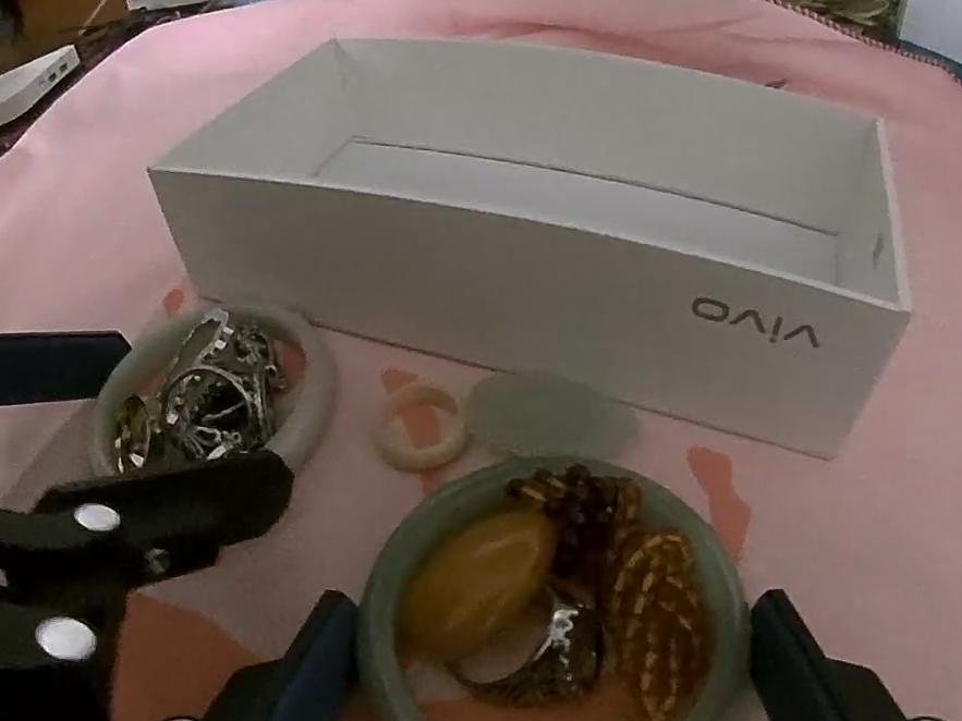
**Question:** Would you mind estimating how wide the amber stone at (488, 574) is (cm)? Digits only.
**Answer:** 1.9

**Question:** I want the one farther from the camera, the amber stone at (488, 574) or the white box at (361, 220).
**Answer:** white box

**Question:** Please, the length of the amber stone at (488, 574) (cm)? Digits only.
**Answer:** 3.4

